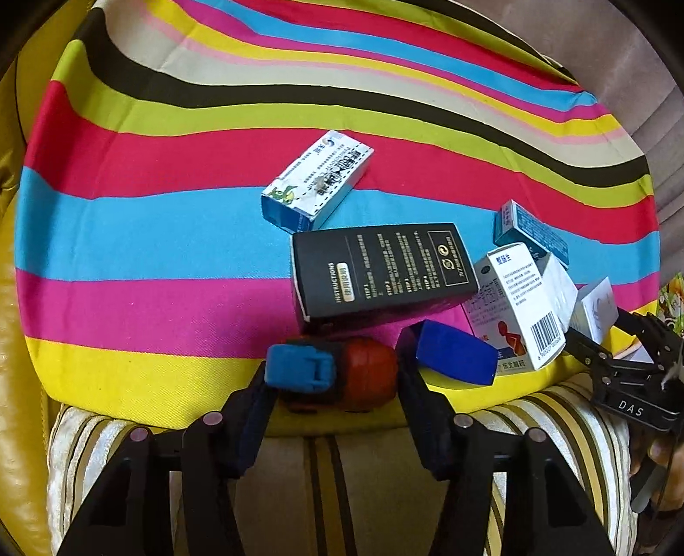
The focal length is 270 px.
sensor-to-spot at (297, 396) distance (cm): 9.7
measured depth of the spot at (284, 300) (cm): 13.6
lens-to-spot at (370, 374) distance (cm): 9.7
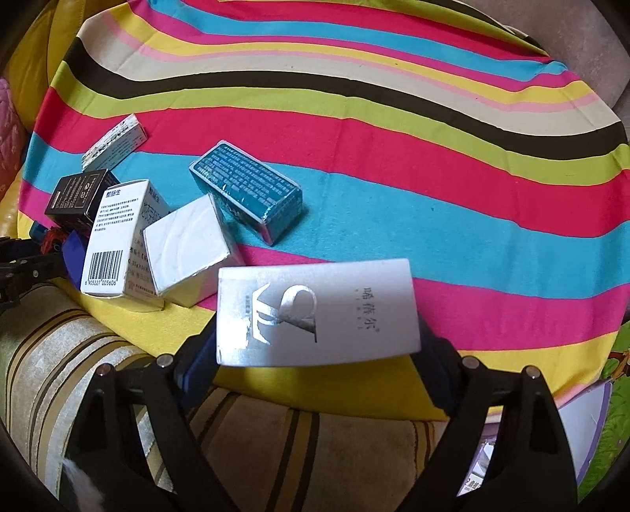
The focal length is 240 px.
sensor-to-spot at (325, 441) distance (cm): 8.1
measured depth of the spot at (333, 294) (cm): 9.3
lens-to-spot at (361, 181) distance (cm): 16.3
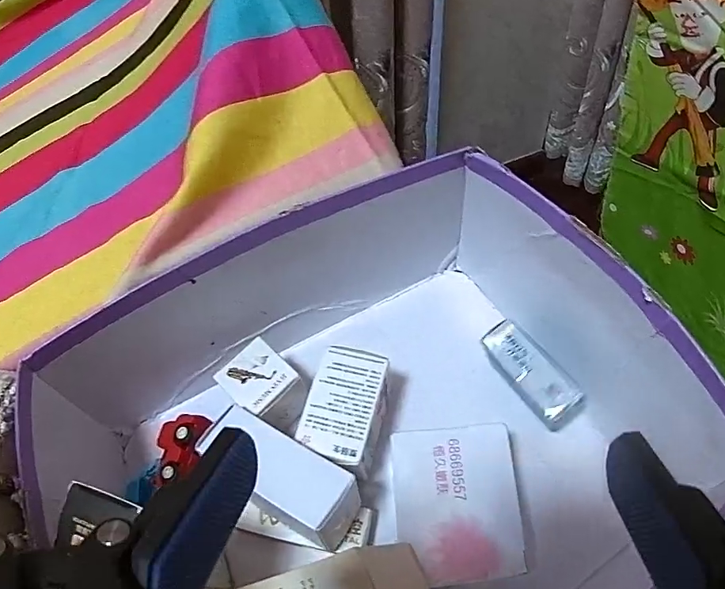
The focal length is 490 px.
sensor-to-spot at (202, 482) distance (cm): 9.0
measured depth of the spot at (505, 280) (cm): 31.3
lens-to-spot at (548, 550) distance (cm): 24.0
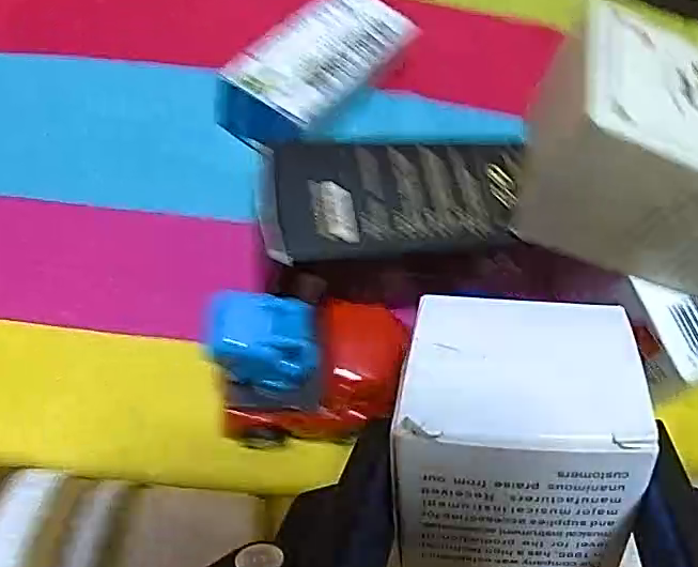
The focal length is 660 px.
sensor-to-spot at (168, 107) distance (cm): 22.5
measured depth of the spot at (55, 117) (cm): 21.3
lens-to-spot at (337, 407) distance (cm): 16.5
